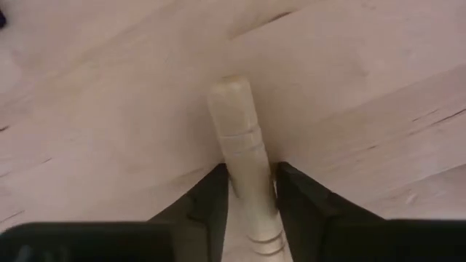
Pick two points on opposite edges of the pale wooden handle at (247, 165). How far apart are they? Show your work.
Physical size ~ 1.5 cm
Edge pixels: (229, 170), (267, 160)
Size in the image = sqrt((267 - 229)**2 + (170 - 160)**2) = 39 px
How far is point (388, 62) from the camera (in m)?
0.095
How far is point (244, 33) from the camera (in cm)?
9.2
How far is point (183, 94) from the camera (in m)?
0.097
